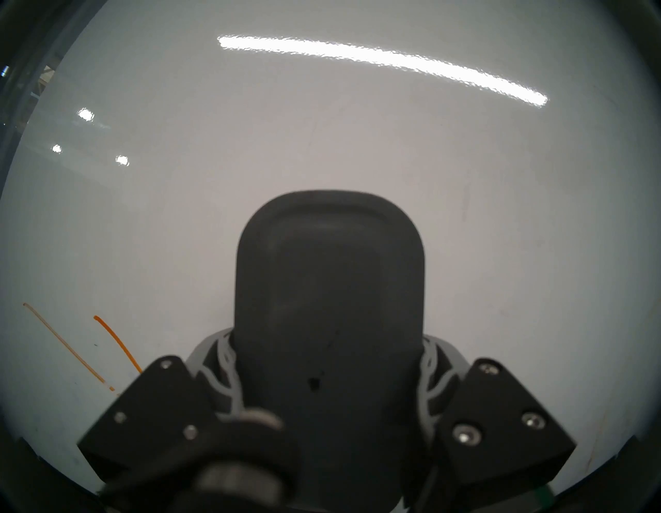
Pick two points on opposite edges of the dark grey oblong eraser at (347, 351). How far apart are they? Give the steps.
Actual size ≈ 7.5 cm
Edge pixels: (233, 347), (421, 355)
Size in the image = sqrt((421 - 233)^2 + (355 - 347)^2) = 188 px
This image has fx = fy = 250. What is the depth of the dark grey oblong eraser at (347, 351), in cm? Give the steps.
Depth = focal length * actual size / size in the image = 250 * 7.5 / 188 = 10.0 cm
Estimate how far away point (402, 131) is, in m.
0.226
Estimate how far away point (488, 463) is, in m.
0.042
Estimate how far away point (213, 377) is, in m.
0.077
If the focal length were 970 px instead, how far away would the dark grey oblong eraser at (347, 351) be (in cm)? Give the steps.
Depth = focal length * actual size / size in the image = 970 * 7.5 / 188 = 38.7 cm
